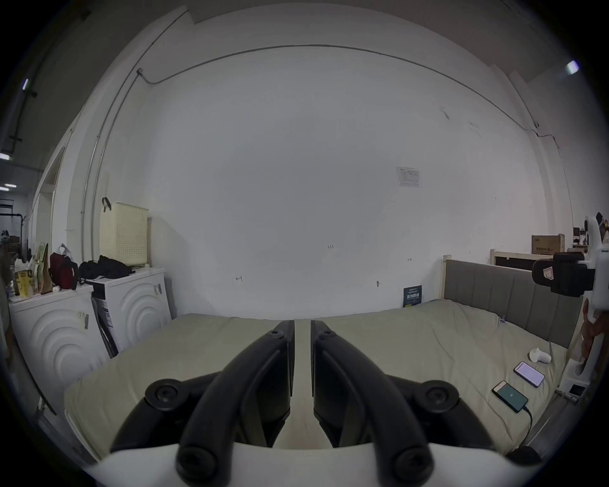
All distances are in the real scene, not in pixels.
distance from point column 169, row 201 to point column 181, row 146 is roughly 494 millimetres
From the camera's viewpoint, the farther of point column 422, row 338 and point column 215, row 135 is point column 215, row 135.
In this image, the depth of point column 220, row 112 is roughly 1171 millimetres.
